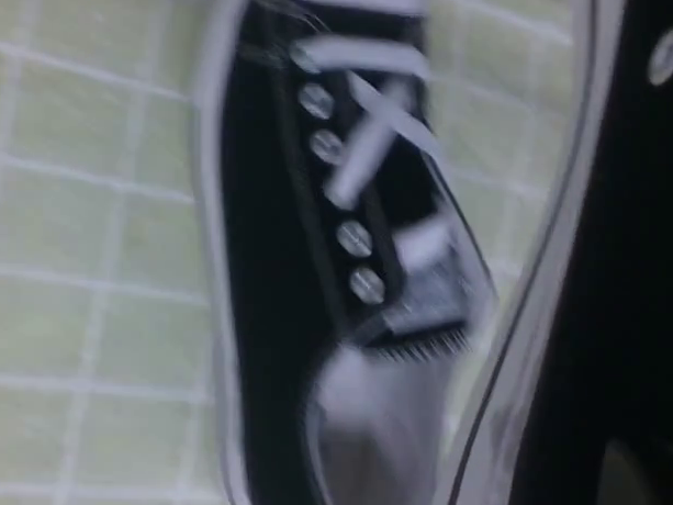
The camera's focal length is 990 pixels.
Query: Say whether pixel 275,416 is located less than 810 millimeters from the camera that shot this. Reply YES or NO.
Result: YES
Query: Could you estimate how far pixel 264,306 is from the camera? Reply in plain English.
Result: Looking through the camera, pixel 264,306 is about 350 millimeters away.
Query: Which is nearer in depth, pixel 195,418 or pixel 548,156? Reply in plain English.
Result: In this photo, of pixel 195,418 and pixel 548,156, the one closer to the camera is pixel 195,418.
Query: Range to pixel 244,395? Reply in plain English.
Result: The camera depth at pixel 244,395 is 359 millimeters.
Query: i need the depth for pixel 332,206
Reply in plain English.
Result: The distance between the lens and pixel 332,206 is 344 millimeters.
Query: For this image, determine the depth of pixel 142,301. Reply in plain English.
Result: The camera is separated from pixel 142,301 by 382 millimeters.
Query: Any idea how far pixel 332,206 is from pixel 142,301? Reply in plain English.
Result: The distance from pixel 332,206 to pixel 142,301 is 90 millimeters.
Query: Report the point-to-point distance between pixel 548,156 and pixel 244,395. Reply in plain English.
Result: The vector from pixel 548,156 to pixel 244,395 has a length of 213 millimeters.
